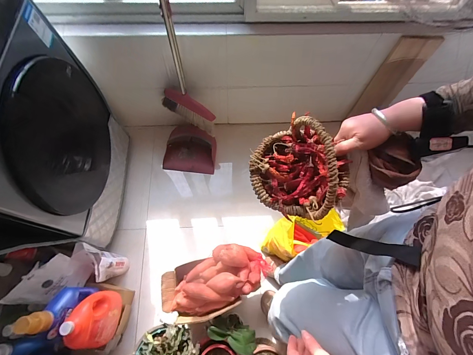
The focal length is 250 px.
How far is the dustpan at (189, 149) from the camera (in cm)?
128.0
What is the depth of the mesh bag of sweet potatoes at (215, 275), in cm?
90.7
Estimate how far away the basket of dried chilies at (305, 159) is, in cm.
39.2
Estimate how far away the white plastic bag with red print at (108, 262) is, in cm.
103.1
